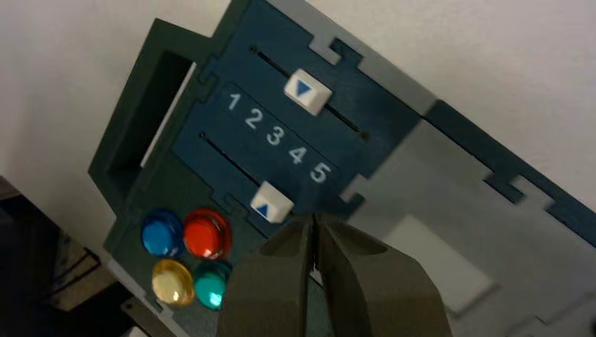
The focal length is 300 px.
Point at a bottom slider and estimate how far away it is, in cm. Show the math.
Position in the image: (271, 202)
Opposite edges: (255, 192), (286, 216)
Apparent span = √((286 - 255)² + (216 - 192)²) = 39 px
Physical span ≈ 2.0 cm
Distance = focal length × physical span / apparent span = 300 × 2.0 / 39 = 15.4 cm
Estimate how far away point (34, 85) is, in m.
0.331
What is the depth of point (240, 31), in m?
0.152
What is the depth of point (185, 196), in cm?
18.1
